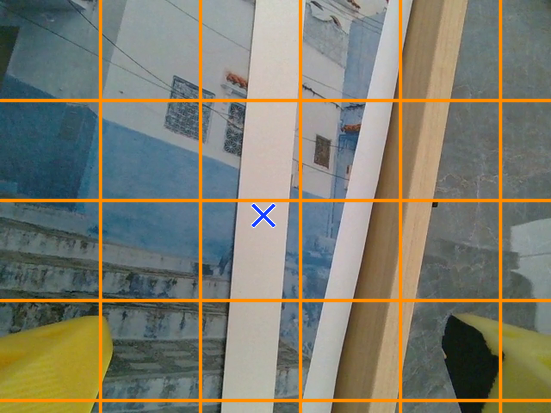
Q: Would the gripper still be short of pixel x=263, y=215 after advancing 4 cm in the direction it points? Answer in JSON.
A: {"estimate": true}
